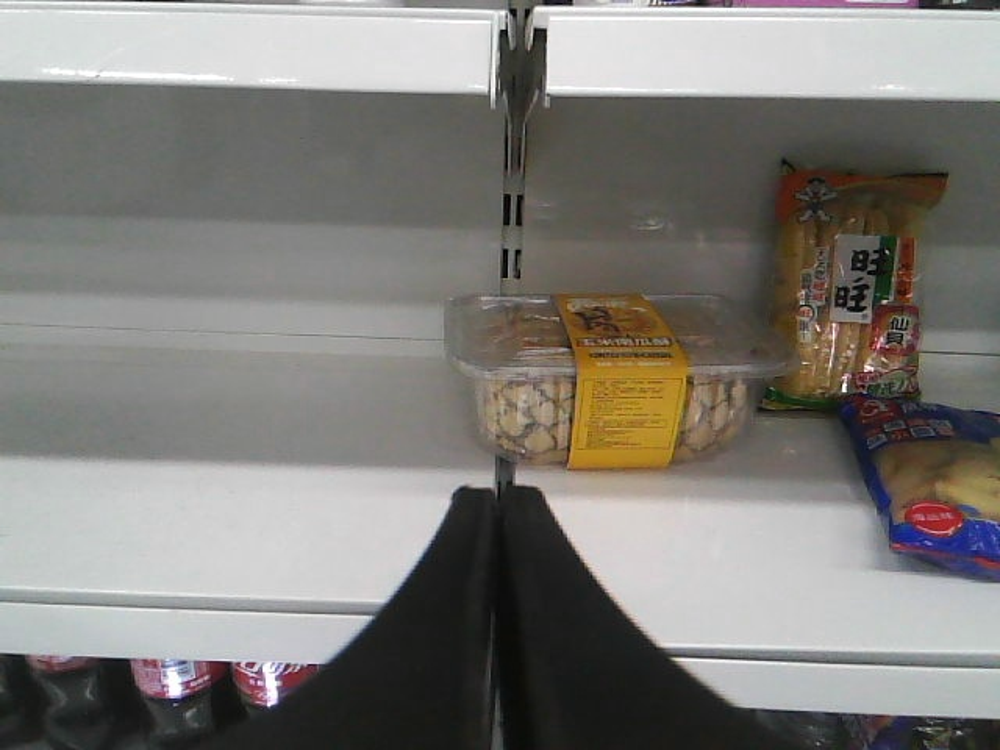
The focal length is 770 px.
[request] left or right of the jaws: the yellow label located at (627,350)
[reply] Right.
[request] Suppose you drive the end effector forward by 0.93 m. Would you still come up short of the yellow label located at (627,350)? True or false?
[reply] False.
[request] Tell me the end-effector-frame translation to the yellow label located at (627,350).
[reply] Right: 0.089 m, down: 0.115 m, forward: 0.383 m.
